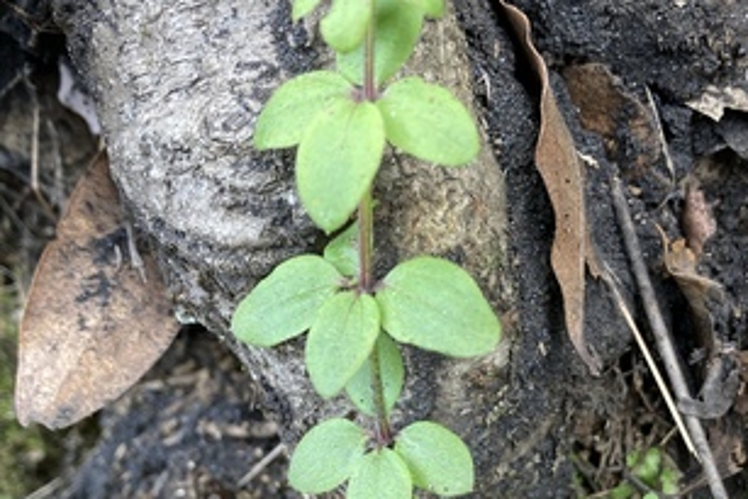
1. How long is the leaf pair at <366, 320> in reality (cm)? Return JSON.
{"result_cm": 3.8}
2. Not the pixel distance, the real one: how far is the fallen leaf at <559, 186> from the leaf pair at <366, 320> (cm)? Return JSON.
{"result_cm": 5.2}
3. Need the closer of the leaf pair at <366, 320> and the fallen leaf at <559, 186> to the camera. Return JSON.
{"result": "leaf pair"}
